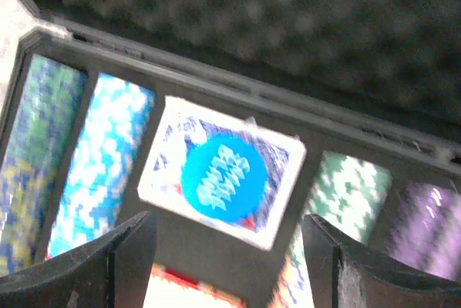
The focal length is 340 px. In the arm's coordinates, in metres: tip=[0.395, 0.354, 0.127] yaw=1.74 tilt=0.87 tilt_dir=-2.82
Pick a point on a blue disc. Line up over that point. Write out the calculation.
Blue disc: at (222, 177)
Spot straight below the gripper: (245, 211)
Error right in the image ≈ -0.013 m
Error up in the image ≈ 0.018 m
Image right, in the arm's axes = (cos(yaw), sin(yaw)) = (cos(1.74), sin(1.74)) = (-0.168, 0.986)
Image up, in the arm's axes = (-sin(yaw), cos(yaw)) = (-0.986, -0.168)
Move = error right × image right + error up × image up = -0.013 × (-0.168, 0.986) + 0.018 × (-0.986, -0.168) = (-0.016, -0.016) m
Goal = tip + move = (0.395, 0.354) + (-0.016, -0.016) = (0.379, 0.338) m
Length of the move = √((-0.016)² + (-0.016)²) = 0.023 m
Lined up before moving (within 0.02 m)? 0.023 ≥ 0.02, so no
